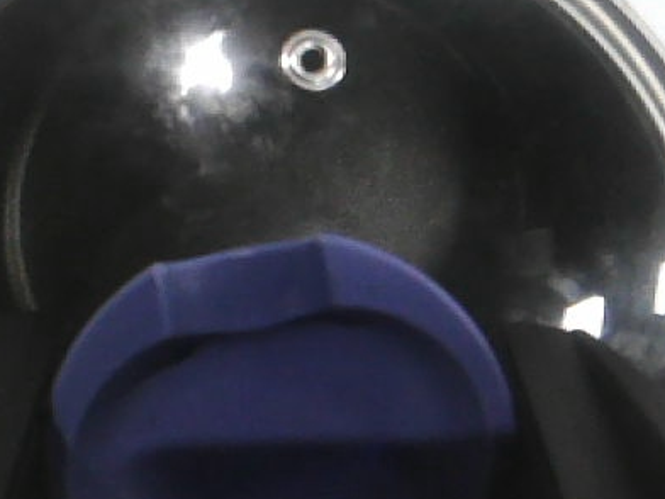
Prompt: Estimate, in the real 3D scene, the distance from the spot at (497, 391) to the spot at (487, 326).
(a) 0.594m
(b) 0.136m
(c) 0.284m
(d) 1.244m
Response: b

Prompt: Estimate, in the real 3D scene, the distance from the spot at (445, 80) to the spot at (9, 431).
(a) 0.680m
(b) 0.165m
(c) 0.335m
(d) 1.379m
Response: b

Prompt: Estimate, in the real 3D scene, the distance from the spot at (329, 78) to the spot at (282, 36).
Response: 0.017m

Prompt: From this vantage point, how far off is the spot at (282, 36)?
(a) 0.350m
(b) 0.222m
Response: b

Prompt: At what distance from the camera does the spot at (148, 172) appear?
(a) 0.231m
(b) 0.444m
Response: a

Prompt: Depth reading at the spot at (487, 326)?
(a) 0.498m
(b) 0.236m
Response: b

